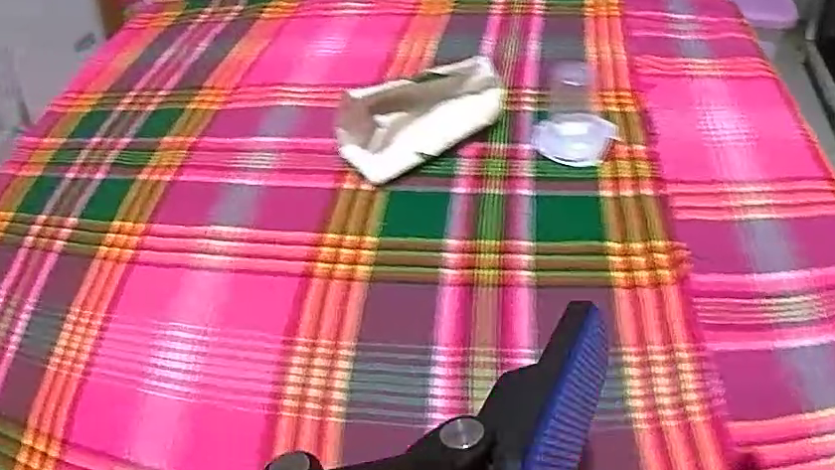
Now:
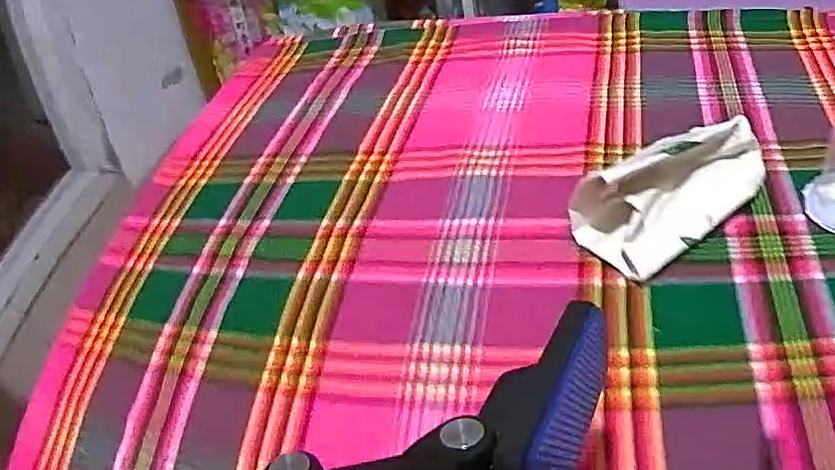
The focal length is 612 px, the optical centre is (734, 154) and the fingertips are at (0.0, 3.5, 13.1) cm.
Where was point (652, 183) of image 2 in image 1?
[401, 107]
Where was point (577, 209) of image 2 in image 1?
[344, 128]
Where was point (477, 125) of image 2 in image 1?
[299, 68]
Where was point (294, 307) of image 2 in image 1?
[132, 199]
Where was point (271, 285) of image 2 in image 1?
[119, 184]
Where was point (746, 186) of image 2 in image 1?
[482, 116]
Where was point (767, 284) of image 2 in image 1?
[481, 195]
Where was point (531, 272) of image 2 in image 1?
[303, 177]
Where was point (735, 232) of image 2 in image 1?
[469, 154]
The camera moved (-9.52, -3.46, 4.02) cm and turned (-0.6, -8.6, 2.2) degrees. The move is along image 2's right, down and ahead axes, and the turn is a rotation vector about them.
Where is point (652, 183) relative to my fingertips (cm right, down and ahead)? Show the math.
Match in image 1: (401, 107)
Lens distortion: too large to triangulate
Depth ≈ 27.1 cm
Right of the camera = (x - centre x) × depth / focal length = (652 - 734) × 27.1 / 612 = -3.6 cm
Down from the camera = (y - centre y) × depth / focal length = (183 - 154) × 27.1 / 612 = 1.3 cm
Offset = (right, down, depth) - fingertips = (-3.6, 1.3, 27.1) - (0.0, 3.5, 13.1) = (-3.6, -2.2, 14.0) cm
Between the fingers? no
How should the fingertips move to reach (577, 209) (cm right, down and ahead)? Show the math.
Match in image 1: (344, 128)
Lens distortion: too large to triangulate
Depth ≈ 26.7 cm
Right of the camera ≈ -7.0 cm
Down from the camera ≈ 2.5 cm
Offset = (right, down, depth) - fingertips = (-7.0, 2.5, 26.7) - (0.0, 3.5, 13.1) = (-7.0, -1.0, 13.6) cm
Between the fingers? no
